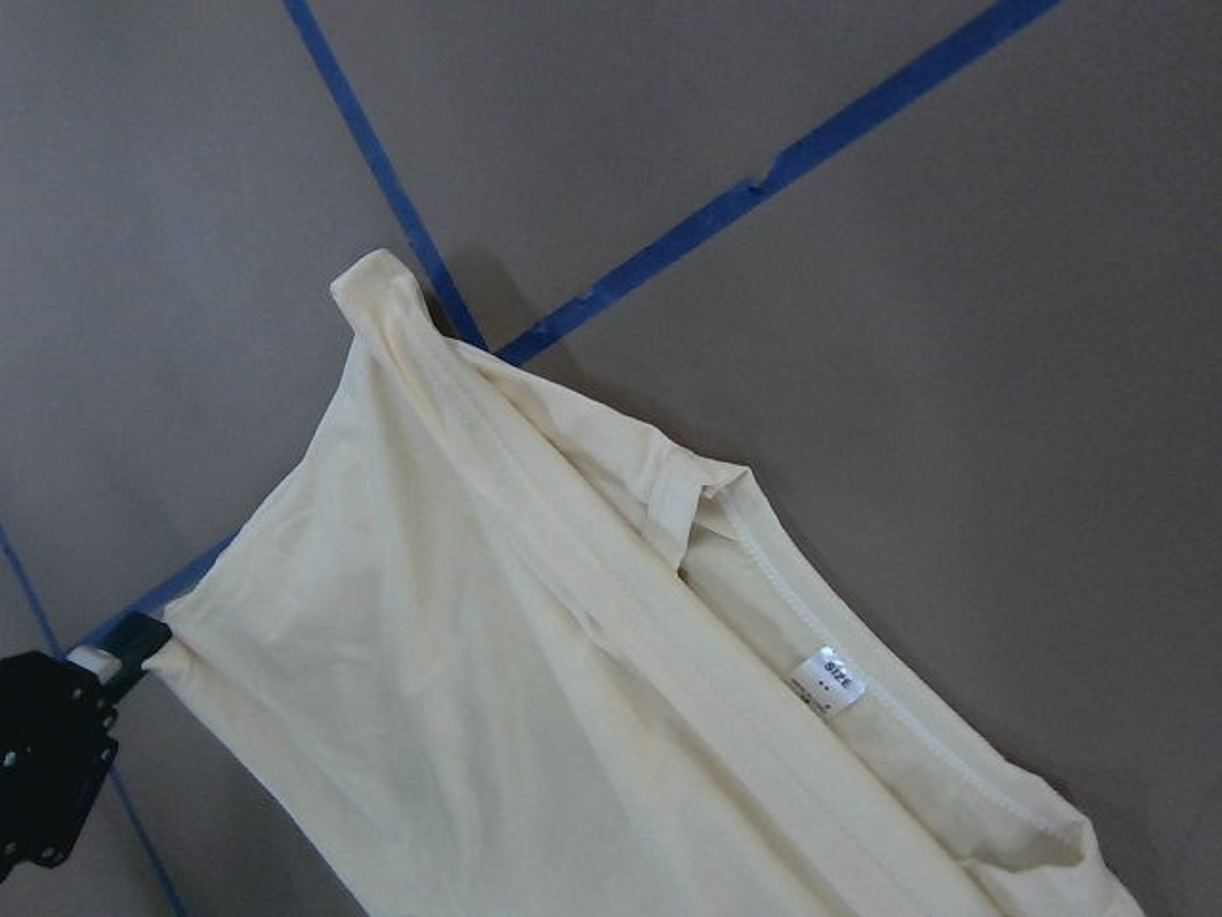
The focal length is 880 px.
How wide do my fingers need to spread to hold the small white neck label? Answer: roughly 0.8 inches
depth from camera for the cloth Answer: roughly 13.9 inches
I want to know how far the small white neck label is from the camera. Answer: roughly 11.8 inches
